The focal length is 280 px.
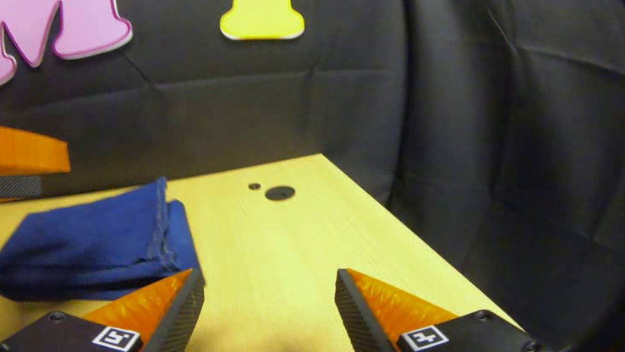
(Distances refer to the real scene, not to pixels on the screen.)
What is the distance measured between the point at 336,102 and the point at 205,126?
0.279 metres

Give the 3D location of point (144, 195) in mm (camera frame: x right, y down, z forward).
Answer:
(-258, 39, 362)

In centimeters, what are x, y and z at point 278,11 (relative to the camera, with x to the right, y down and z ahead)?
(-4.8, -33.6, 40.4)

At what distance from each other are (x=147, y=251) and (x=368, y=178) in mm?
588

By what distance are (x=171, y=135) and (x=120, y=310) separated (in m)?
0.442

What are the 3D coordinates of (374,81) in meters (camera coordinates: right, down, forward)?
(0.148, -0.238, 0.575)

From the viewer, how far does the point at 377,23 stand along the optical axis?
505 millimetres

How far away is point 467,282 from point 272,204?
1.060 feet

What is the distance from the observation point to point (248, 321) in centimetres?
23.1

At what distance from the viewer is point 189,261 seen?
28.2 cm

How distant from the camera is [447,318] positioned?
89 mm

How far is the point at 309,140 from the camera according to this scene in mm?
587

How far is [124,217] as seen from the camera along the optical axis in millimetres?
311

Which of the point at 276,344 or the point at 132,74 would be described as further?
the point at 132,74

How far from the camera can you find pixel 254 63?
440 millimetres

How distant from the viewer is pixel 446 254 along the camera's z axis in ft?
2.229

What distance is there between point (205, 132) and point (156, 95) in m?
0.125

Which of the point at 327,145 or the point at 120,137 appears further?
the point at 327,145

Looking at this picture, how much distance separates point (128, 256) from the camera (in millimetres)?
249

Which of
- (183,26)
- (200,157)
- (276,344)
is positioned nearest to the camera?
(276,344)

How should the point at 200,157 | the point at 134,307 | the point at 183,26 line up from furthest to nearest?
1. the point at 200,157
2. the point at 183,26
3. the point at 134,307

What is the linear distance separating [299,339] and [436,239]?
1.978 feet

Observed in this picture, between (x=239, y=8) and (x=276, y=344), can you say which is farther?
(x=239, y=8)
